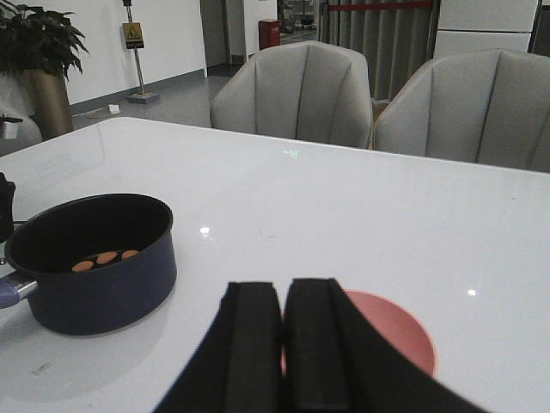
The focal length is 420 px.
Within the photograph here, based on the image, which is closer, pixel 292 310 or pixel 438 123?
pixel 292 310

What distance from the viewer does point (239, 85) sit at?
125.3 cm

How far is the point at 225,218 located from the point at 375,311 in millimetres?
322

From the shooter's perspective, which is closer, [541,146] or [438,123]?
[541,146]

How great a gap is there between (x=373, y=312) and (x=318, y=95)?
3.006ft

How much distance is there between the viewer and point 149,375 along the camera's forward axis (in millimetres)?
397

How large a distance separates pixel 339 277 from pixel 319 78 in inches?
32.33

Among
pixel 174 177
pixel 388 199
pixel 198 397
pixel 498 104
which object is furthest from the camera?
pixel 498 104

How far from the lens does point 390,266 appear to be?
1.767 feet

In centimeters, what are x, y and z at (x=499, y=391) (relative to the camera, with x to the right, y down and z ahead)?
(19.8, 16.9, 37.2)

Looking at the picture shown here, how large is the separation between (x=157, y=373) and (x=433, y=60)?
1.027 m

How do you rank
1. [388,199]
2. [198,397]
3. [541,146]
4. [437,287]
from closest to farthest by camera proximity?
[198,397] < [437,287] < [388,199] < [541,146]

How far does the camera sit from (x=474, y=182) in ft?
2.443

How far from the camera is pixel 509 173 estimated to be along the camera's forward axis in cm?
77.7

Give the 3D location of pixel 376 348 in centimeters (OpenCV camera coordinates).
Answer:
(1.9, 2.8, 7.8)

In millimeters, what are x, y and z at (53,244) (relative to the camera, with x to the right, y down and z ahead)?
(-264, 58, 515)

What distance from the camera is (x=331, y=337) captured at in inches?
3.46

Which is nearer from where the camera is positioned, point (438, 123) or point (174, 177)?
point (174, 177)

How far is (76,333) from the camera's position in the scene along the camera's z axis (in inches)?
17.34

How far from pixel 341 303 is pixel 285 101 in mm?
1215

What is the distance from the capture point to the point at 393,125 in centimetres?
106.9

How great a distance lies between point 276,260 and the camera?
55.7 cm

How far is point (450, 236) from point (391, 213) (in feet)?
0.307
